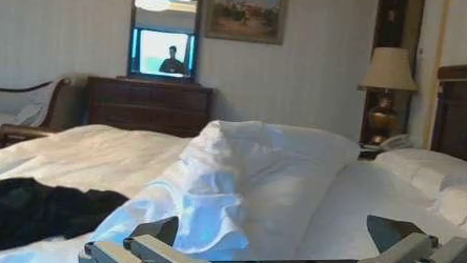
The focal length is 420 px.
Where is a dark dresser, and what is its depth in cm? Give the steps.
Position in the image: (126, 103)
Edges: (88, 100), (210, 112)
Apparent size = √((210 − 88)² + (112 − 100)²) = 123 px
Real size ≈ 113.2 cm
Distance = focal length × real size / apparent size = 420 × 113.2 / 123 = 386.5 cm
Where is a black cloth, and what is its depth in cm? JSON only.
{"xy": [12, 213], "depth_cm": 83.5}
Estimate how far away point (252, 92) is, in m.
4.328
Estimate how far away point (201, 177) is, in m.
0.767
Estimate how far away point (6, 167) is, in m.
1.347
